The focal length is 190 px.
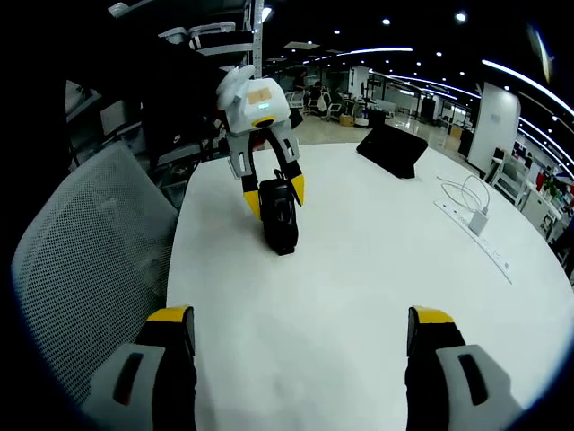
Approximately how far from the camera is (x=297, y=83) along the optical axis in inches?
193.13

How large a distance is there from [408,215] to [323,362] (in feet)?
1.079

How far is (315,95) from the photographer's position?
464.3 cm

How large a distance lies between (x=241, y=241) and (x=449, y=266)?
1.184 ft

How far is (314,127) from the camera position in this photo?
3.939 m

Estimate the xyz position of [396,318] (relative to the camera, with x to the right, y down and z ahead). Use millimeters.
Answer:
(127, 122, 190)

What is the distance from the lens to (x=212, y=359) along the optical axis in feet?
0.499

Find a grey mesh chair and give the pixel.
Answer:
(82, 288)

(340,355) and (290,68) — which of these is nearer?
(340,355)

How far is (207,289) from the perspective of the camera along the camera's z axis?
0.733ft

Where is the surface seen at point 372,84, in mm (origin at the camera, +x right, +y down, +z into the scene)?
(2473, -4302, 4541)

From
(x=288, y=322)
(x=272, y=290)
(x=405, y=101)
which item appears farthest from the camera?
(x=405, y=101)

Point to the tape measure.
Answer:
[280, 220]

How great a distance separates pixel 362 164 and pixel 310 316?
19.13 inches

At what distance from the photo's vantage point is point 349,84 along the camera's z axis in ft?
15.820

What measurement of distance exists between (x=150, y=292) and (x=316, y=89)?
19.697ft

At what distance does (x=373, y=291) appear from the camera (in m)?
0.224

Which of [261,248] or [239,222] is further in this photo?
[239,222]

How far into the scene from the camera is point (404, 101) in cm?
438.5
